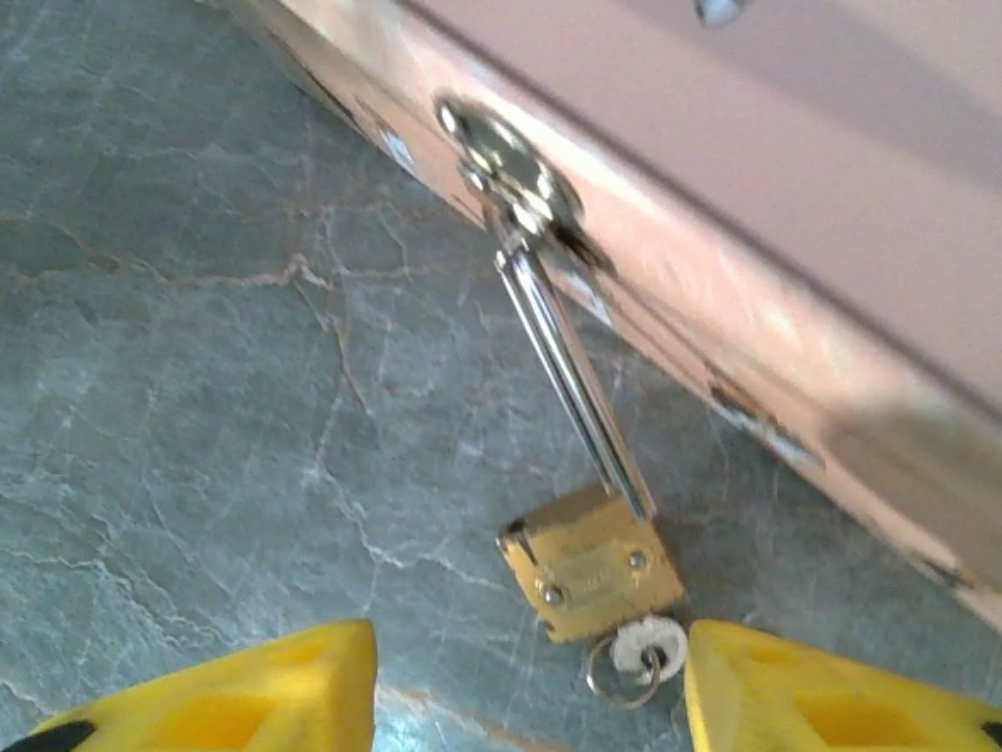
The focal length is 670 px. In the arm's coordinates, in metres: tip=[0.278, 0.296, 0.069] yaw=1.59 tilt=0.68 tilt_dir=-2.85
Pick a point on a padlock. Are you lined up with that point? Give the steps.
Padlock: at (591, 570)
Going straight down, the gripper lands at: (573, 621)
Gap right in the image ≈ 0.004 m
Gap up in the image ≈ 0.010 m
Image right, in the arm's axes = (cos(yaw), sin(yaw)) = (cos(1.59), sin(1.59)) = (-0.019, 1.000)
Image up, in the arm's axes = (-sin(yaw), cos(yaw)) = (-1.000, -0.019)
Move = gap right × image right + gap up × image up = 0.004 × (-0.019, 1.000) + 0.010 × (-1.000, -0.019) = (-0.010, 0.004) m
Target = tip + move = (0.278, 0.296) + (-0.010, 0.004) = (0.268, 0.300) m
Distance to move = √((-0.010)² + 0.004²) = 0.011 m
Lined up (within 0.02 m)? 0.011 < 0.02, so yes
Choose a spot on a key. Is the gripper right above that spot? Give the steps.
Key: at (647, 647)
Going straight down, the gripper lands at: (573, 621)
Gap right in the image ≈ 0.013 m
Gap up in the image ≈ -0.006 m
Image right, in the arm's axes = (cos(yaw), sin(yaw)) = (cos(1.59), sin(1.59)) = (-0.019, 1.000)
Image up, in the arm's axes = (-sin(yaw), cos(yaw)) = (-1.000, -0.019)
Move = gap right × image right + gap up × image up = 0.013 × (-0.019, 1.000) + (-0.006) × (-1.000, -0.019) = (0.006, 0.013) m
Target = tip + move = (0.278, 0.296) + (0.006, 0.013) = (0.284, 0.309) m
Distance to move = √(0.006² + 0.013²) = 0.014 m
Lined up (within 0.02 m)? 0.014 < 0.02, so yes
